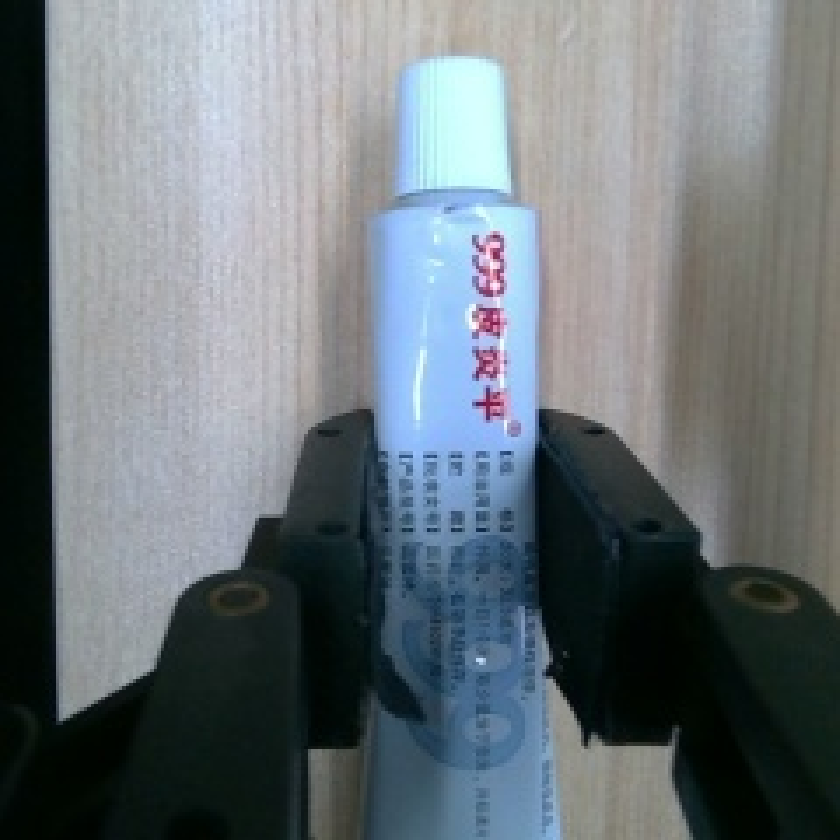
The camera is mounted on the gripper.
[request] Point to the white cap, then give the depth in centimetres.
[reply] (453, 120), 8 cm
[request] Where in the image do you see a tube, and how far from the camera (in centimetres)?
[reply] (453, 404), 8 cm
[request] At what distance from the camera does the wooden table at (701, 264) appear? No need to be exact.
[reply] ~11 cm
